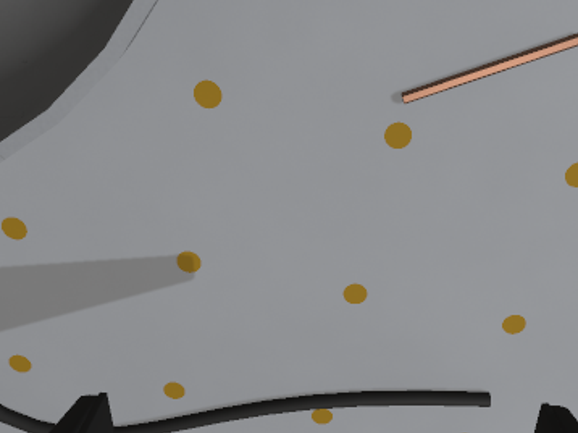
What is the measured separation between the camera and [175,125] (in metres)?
0.18

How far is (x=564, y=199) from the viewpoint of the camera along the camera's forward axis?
0.17 metres

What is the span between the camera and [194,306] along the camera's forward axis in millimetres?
203

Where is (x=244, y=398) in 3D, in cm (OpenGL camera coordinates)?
(-1.7, -7.0, -21.9)

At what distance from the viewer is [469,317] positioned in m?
0.20

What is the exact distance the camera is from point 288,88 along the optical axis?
16.8 cm

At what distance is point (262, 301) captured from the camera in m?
0.20

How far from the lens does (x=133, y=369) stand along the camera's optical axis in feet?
0.71

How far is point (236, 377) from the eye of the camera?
0.706ft

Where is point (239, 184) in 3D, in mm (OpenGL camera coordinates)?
(-15, 10, -182)

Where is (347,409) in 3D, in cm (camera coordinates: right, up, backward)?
(2.3, -7.5, -21.7)

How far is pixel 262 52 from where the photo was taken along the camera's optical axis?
164mm
